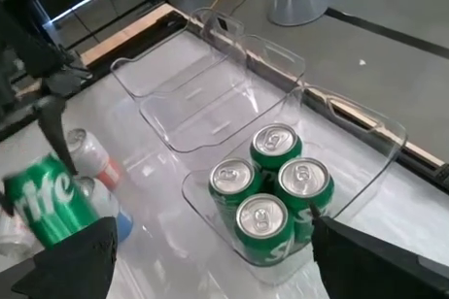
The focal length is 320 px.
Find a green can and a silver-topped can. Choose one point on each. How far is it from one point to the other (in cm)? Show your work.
Green can: pixel (55, 209), depth ~ 30.3 cm
Silver-topped can: pixel (305, 184), depth ~ 34.8 cm
Offset across the image ~ 25.6 cm
Depth offset = 34.8 - 30.3 = 4.5 cm
Total distance = sqrt(offset across the image**2 + depth offset**2) = sqrt(25.6**2 + 4.5**2) = 26.0 cm
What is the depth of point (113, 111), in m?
0.747
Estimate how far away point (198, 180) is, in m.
0.557
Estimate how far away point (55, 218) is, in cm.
30.3
